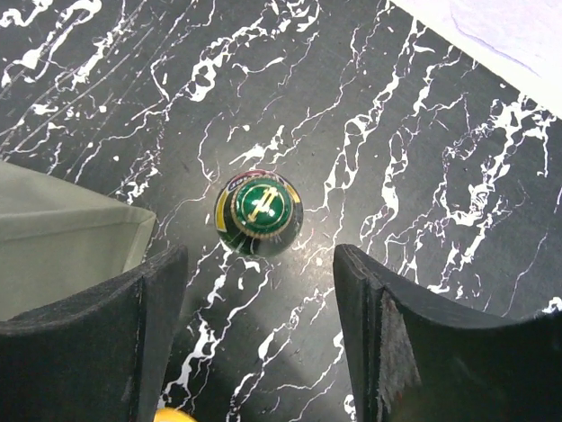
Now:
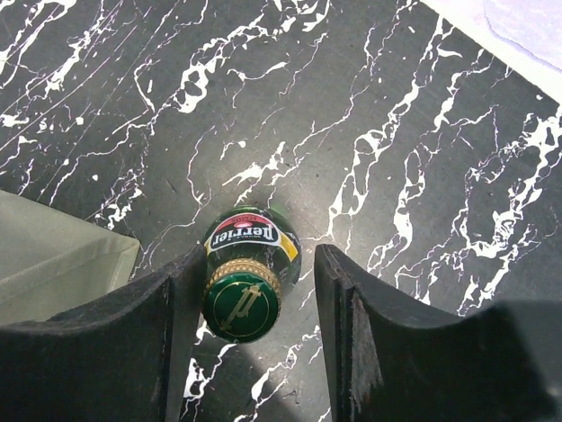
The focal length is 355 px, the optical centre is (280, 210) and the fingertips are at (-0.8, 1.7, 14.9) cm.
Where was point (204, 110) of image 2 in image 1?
[213, 98]
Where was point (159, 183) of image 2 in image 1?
[173, 162]
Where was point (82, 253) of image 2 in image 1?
[99, 217]
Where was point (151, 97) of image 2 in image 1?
[166, 88]
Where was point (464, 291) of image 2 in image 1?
[447, 256]
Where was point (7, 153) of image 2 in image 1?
[38, 138]
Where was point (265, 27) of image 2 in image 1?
[265, 28]
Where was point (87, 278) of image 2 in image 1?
[111, 244]
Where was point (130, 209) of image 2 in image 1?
[147, 186]
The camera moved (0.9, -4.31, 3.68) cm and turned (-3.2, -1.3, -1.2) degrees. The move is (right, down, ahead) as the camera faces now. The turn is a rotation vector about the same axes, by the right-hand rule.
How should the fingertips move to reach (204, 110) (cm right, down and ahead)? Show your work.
Match in image 1: (213, 98)
Lens distortion: small
Without the rotation = (213, 98) rotated by (3.2, 1.3, 1.2) degrees = (223, 75)
Disparity in y = 75 - 110 = -35 px
Pixels from centre = 75 - 210 = -135 px
Depth = (focal length * move down - pixels from centre * move ahead) / disparity = (355 * (-4.31) - (-135) * 3.68) / (-35) = (-1530.05 - (-496.8)) / (-35) = -1033.25 / (-35) = 29.5 cm
Right of the camera = (x - centre x) * depth / focal length = (204 - 280) * 29.5 / 355 = -6.3 cm
Down from the camera = (y - centre y) * depth / focal length = (110 - 210) * 29.5 / 355 = -8.3 cm
From the fingertips = (right, down, depth) - fingertips = (-6.3, -8.3, 29.5) - (-0.8, 1.7, 14.9) = (-5.5, -10.0, 14.6) cm
Would the fingertips close on that exact spot? no
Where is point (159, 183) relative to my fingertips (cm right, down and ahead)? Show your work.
Match in image 1: (173, 162)
Lens distortion: small
Without the rotation = (173, 162) rotated by (3.2, 1.3, 1.2) degrees = (182, 140)
Disparity in y = 140 - 183 = -43 px
Pixels from centre = 140 - 210 = -70 px
Depth = (focal length * move down - pixels from centre * move ahead) / disparity = (355 * (-4.31) - (-70) * 3.68) / (-43) = (-1530.05 - (-257.6)) / (-43) = -1272.45 / (-43) = 29.6 cm
Right of the camera = (x - centre x) * depth / focal length = (159 - 280) * 29.6 / 355 = -10.1 cm
Down from the camera = (y - centre y) * depth / focal length = (183 - 210) * 29.6 / 355 = -2.3 cm
From the fingertips = (right, down, depth) - fingertips = (-10.1, -2.3, 29.6) - (-0.8, 1.7, 14.9) = (-9.3, -4.0, 14.7) cm
Would the fingertips close on that exact spot? no
